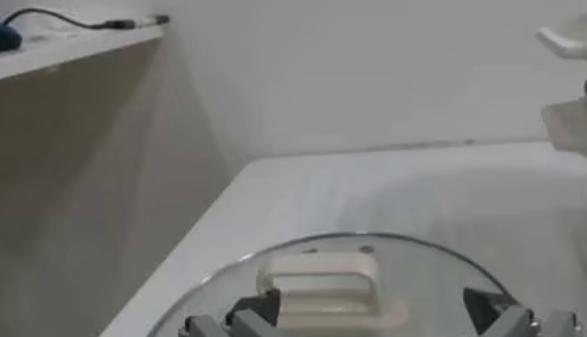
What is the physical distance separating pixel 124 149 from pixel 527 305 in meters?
0.641

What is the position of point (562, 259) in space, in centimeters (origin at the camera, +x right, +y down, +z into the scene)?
(23.0, 7.8, 36.2)

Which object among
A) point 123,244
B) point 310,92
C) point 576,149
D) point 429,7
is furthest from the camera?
point 123,244

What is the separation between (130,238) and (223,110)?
0.298 m

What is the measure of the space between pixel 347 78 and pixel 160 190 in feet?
1.176

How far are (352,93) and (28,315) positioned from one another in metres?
0.783

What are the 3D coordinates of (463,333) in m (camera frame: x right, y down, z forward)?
(0.120, 0.116, 0.305)

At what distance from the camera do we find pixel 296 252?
442 mm

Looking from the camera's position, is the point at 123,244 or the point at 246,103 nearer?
the point at 246,103

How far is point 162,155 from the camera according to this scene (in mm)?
755

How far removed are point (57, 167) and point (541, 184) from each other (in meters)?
0.740

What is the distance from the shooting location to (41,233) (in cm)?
86.6

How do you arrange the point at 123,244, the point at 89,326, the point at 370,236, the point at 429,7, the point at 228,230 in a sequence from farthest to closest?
the point at 89,326 > the point at 123,244 > the point at 429,7 > the point at 228,230 > the point at 370,236

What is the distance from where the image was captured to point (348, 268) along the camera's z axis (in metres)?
0.293

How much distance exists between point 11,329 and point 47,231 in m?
0.278

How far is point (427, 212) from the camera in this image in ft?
1.558

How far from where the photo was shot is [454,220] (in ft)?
1.479

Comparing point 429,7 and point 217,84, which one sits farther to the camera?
point 217,84

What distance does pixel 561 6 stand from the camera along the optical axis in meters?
0.542

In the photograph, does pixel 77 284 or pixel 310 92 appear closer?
pixel 310 92

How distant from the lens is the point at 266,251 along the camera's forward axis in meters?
0.456

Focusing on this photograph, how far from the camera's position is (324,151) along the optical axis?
2.266 ft

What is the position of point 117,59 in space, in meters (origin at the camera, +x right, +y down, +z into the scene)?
(-0.256, -0.160, 0.716)
